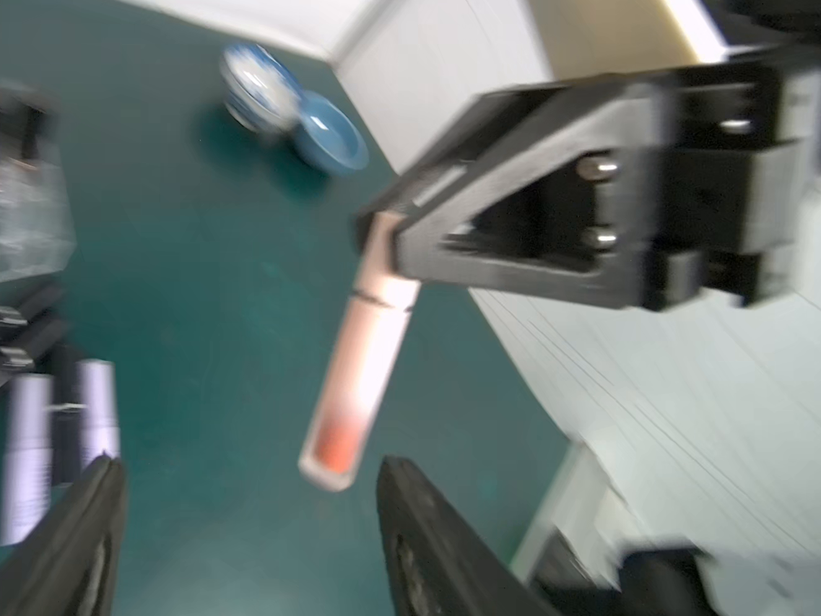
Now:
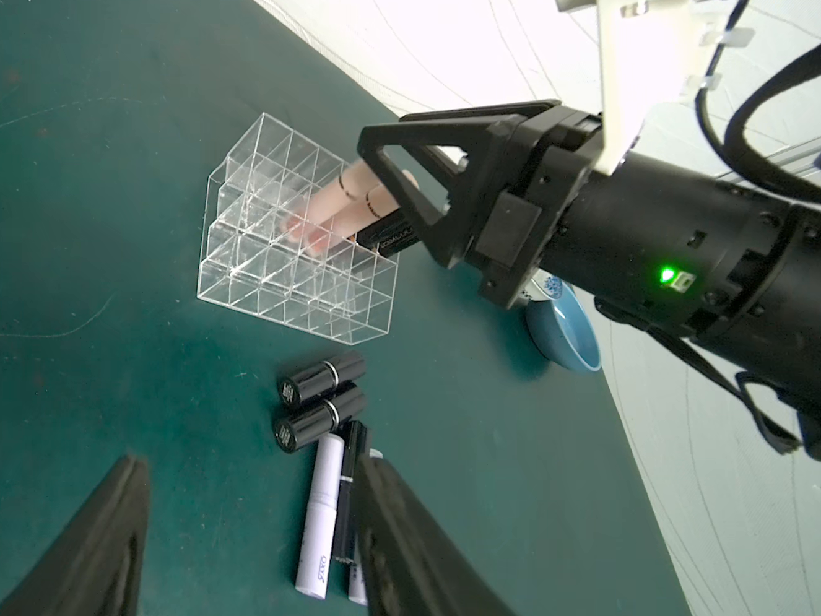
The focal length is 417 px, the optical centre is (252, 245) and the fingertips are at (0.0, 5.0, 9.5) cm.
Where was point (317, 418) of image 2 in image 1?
out of view
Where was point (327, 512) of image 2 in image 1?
[30, 455]
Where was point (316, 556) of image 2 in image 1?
[15, 505]
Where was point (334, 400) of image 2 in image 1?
[15, 341]
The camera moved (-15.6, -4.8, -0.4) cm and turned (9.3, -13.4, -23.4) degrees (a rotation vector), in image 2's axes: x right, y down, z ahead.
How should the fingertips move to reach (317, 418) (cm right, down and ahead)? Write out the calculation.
In image 1: out of view, so can't triangulate
Estimated depth: about 26.6 cm
Right of the camera: about 4.2 cm
Down from the camera: about 10.4 cm
From the fingertips = (right, down, depth) - fingertips = (4.2, 10.4, 26.6) - (0.0, 5.0, 9.5) = (4.2, 5.4, 17.1) cm
Between the fingers? no
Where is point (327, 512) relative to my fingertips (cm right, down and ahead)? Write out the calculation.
In image 1: (30, 455)
Lens distortion: small
Without the rotation = (30, 455) rotated by (-9.3, 13.4, 23.4) degrees = (56, 429)
Parallax in x = 56 - 327 = -271 px
Pixels from centre = 56 - 252 = -196 px
Depth = (focal length * move right - pixels from centre * move ahead) / parallax = (417 * (-15.6) - (-196) * (-0.4)) / (-271) = (-6505.2 - 78.4) / (-271) = -6583.6 / (-271) = 24.3 cm
Right of the camera: about 4.4 cm
Down from the camera: about 14.6 cm
From the fingertips = (right, down, depth) - fingertips = (4.4, 14.6, 24.3) - (0.0, 5.0, 9.5) = (4.4, 9.6, 14.8) cm
Between the fingers? no
